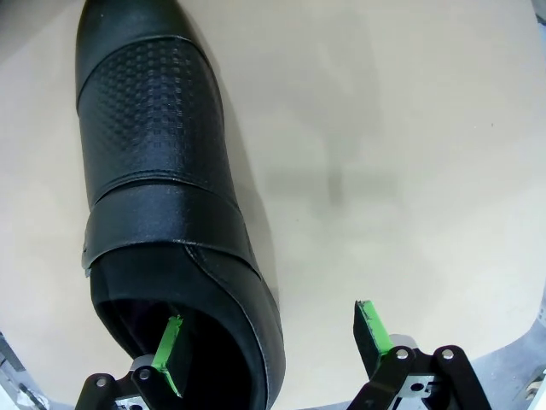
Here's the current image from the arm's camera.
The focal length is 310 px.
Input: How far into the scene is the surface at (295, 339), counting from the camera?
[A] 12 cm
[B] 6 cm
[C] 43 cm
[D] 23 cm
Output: [D] 23 cm
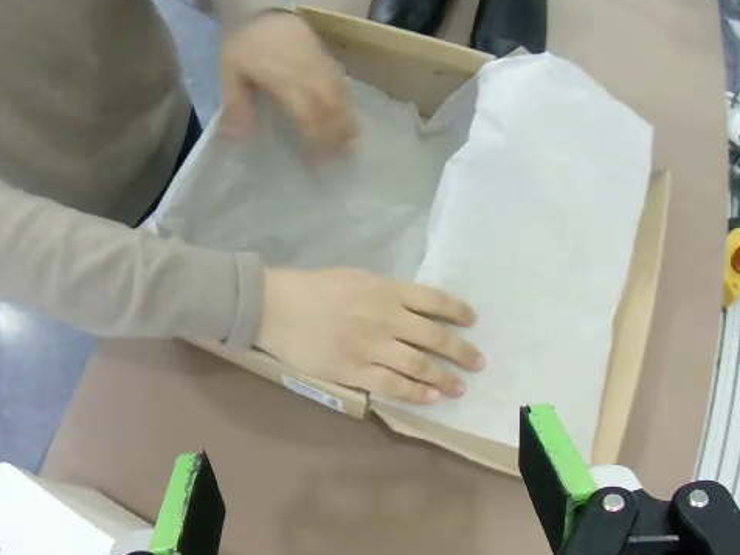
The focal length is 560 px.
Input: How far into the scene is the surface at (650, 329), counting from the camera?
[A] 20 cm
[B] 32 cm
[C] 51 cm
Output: [C] 51 cm
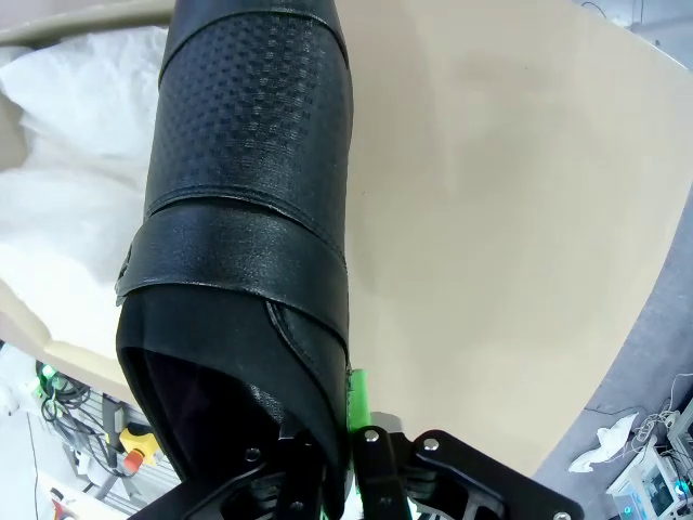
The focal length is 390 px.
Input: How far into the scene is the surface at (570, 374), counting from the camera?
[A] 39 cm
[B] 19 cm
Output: [A] 39 cm
